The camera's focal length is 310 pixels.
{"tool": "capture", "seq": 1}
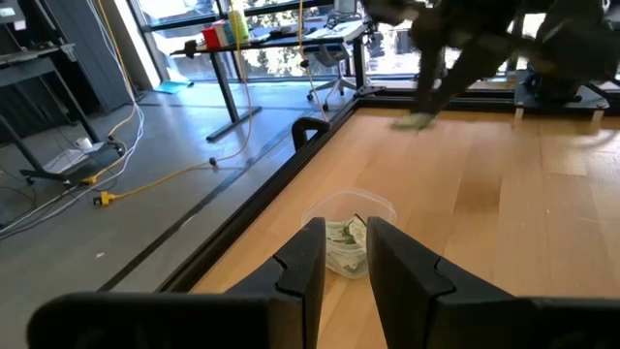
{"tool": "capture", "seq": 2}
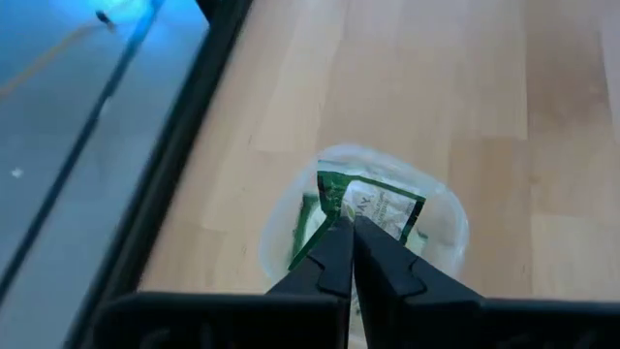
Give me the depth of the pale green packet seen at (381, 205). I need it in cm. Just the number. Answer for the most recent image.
14

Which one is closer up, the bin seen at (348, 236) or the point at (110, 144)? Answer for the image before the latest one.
bin seen at (348, 236)

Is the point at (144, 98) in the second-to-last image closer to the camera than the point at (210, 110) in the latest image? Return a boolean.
False

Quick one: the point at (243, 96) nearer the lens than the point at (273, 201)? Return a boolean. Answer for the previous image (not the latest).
False

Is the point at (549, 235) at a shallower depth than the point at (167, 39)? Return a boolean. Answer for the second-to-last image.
True

